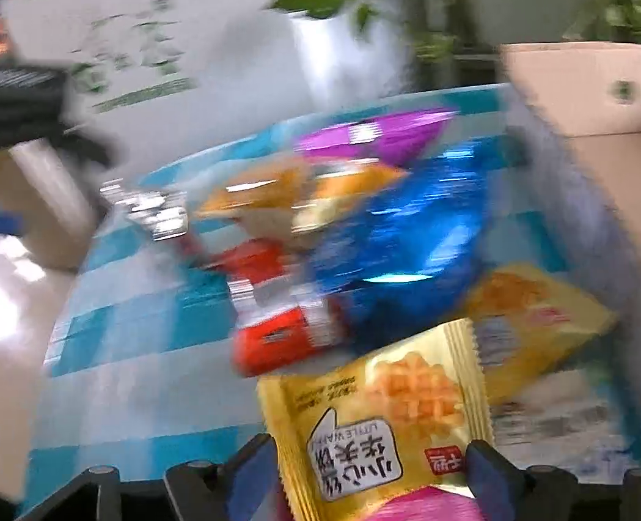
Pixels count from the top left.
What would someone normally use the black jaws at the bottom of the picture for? Gripping and picking things up
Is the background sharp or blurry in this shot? Blurry
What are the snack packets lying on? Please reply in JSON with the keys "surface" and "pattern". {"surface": "cloth-covered table", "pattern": "checkered"}
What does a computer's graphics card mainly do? Renders images for display
Ranking point column 501, row 422 and the orange packet at column 287, row 194 by distance from the camera, which comes out farther? the orange packet at column 287, row 194
Find the distance between the yellow waffle packet at column 385, row 427 and the camera. 12.4 cm
What's the straight distance from the yellow waffle packet at column 385, row 427 over to the blue packet at column 409, row 231? 7.9 cm
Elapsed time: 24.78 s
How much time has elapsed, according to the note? 24.78 s
From the camera's point of view, is the blue packet at column 409, row 231 more than 11 cm away? yes
